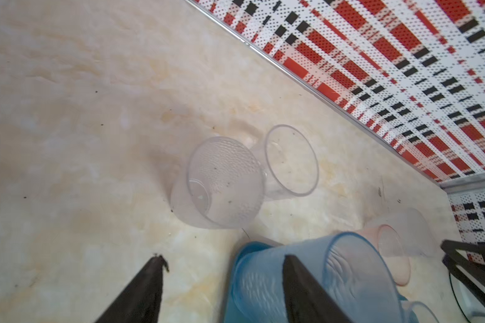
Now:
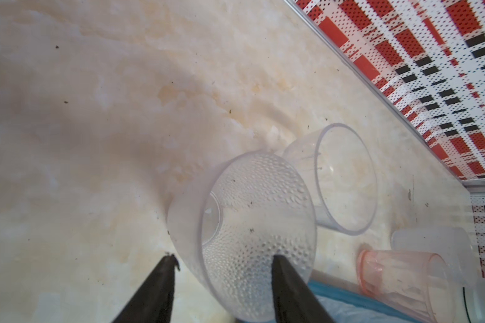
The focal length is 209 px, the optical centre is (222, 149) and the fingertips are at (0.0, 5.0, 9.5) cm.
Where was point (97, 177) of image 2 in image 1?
[122, 172]
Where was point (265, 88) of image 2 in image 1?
[240, 111]
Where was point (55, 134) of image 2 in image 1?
[95, 144]
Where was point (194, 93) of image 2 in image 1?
[186, 116]
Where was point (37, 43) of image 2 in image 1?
[85, 90]
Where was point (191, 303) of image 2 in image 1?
[190, 263]
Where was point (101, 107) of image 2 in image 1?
[123, 127]
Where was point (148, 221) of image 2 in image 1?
[157, 202]
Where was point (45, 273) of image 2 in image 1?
[90, 232]
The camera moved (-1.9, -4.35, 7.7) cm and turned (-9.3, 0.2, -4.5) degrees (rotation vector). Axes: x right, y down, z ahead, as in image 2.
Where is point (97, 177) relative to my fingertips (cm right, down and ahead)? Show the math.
In image 1: (122, 172)
Lens distortion: small
With the camera's turn undone = (122, 172) rotated by (9.3, -0.2, 4.5) degrees = (121, 130)
Disparity in y = 130 - 177 = -47 px
Pixels from centre = 130 - 149 = -19 px
Depth = (focal length * move down - pixels from centre * move ahead) / disparity = (209 * (-4.35) - (-19) * 7.7) / (-47) = (-909.15 - (-146.3)) / (-47) = -762.85 / (-47) = 16.2 cm
Right of the camera = (x - centre x) * depth / focal length = (97 - 222) * 16.2 / 209 = -9.7 cm
Down from the camera = (y - centre y) * depth / focal length = (177 - 149) * 16.2 / 209 = 2.2 cm
From the fingertips = (right, down, depth) - fingertips = (-9.7, 2.2, 16.2) - (0.0, 5.0, 9.5) = (-9.7, -2.8, 6.7) cm
If I closed now, would that point be between the fingertips? no
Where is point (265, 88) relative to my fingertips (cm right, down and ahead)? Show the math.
In image 1: (240, 111)
Lens distortion: small
With the camera's turn undone = (240, 111) rotated by (9.3, -0.2, 4.5) degrees = (244, 76)
Disparity in x = 244 - 265 = -21 px
Pixels from centre = 244 - 222 = 22 px
Depth = (focal length * move right - pixels from centre * move ahead) / disparity = (209 * (-1.9) - 22 * 7.7) / (-21) = (-397.1 - 169.4) / (-21) = -566.5 / (-21) = 27.0 cm
Right of the camera ≈ 5.6 cm
Down from the camera ≈ -7.3 cm
From the fingertips = (right, down, depth) - fingertips = (5.6, -7.3, 27.0) - (0.0, 5.0, 9.5) = (5.6, -12.3, 17.5) cm
If I closed now, would that point be between the fingertips? no
